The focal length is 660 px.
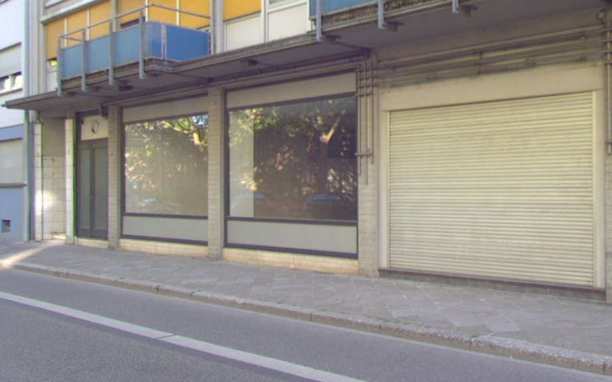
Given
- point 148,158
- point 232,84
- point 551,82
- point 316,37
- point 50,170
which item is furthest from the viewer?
point 50,170

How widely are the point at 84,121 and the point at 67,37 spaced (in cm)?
241

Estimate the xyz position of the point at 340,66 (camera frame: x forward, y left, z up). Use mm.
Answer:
(10891, -596, 2015)

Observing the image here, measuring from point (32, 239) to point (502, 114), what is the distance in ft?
48.9

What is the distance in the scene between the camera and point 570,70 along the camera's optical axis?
8.21 meters

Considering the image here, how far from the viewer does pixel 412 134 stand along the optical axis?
9970mm

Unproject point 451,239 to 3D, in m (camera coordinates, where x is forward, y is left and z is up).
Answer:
(9.53, -2.14, -0.69)

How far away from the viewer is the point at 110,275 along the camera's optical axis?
12150mm

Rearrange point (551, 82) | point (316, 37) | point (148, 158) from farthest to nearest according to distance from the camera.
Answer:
point (148, 158) > point (316, 37) > point (551, 82)

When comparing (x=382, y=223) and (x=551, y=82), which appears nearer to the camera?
(x=551, y=82)

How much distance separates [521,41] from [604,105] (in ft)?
4.49

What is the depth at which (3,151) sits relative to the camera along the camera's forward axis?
69.3 ft

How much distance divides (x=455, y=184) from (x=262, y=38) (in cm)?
510

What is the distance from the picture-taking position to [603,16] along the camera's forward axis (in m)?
7.80

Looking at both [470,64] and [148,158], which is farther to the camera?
[148,158]

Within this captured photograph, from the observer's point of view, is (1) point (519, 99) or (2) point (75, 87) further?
(2) point (75, 87)

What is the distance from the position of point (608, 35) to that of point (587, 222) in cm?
224

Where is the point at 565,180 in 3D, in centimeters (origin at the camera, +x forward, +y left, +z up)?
(829, -335, 13)

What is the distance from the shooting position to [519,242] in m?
8.76

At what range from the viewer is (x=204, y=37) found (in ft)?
43.5

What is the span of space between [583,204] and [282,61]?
5.59 m

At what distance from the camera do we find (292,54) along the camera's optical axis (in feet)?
35.4

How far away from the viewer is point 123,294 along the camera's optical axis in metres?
10.5
